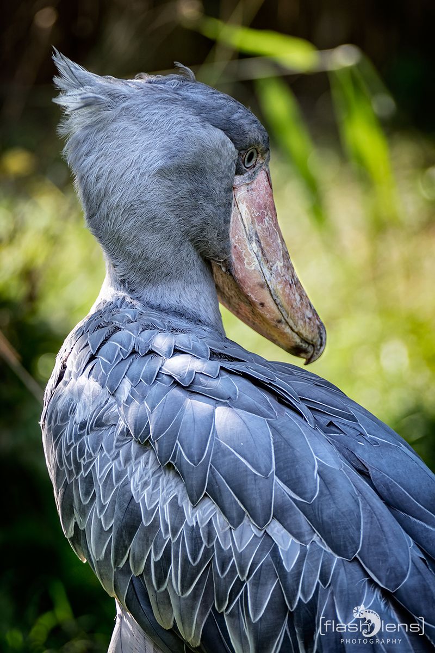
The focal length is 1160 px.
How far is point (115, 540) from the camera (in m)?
0.949
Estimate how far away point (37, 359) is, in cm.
156.8
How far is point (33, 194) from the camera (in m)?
1.715
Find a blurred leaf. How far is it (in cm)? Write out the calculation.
Position in the image: (365, 139)
Endpoints: (341, 68), (391, 220)
Apparent span = √((391 − 341)² + (220 − 68)²) = 160 px
Physical span ≈ 20.0 cm
Depth = focal length × physical span ÷ apparent span = 1160 × 20.0 ÷ 160 = 145.0 cm
